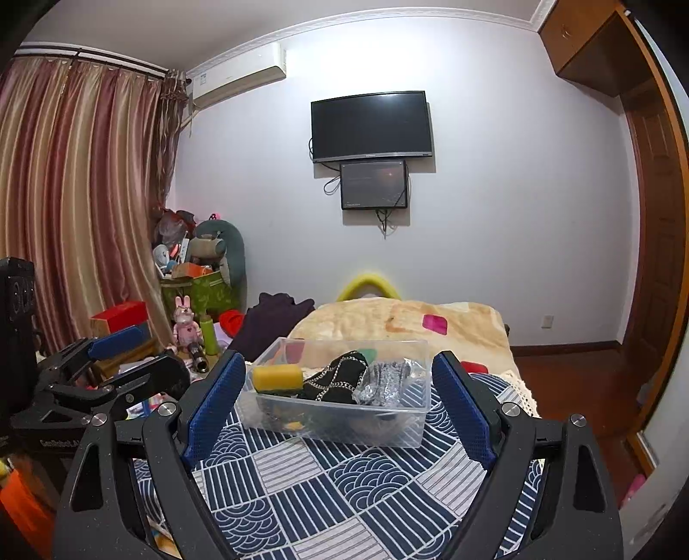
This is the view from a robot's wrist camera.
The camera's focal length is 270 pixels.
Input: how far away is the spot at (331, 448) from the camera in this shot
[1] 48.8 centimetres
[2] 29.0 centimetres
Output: [2] 29.0 centimetres
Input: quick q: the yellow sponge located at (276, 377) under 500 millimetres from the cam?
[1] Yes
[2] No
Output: [1] Yes
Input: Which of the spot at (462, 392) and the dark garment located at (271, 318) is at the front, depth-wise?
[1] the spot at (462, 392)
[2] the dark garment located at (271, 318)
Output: [1] the spot at (462, 392)
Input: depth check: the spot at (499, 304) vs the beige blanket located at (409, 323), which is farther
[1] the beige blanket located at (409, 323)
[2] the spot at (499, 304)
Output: [2] the spot at (499, 304)
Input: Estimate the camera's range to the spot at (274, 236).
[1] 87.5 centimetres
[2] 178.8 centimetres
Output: [2] 178.8 centimetres
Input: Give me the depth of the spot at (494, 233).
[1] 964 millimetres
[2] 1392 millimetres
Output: [2] 1392 millimetres
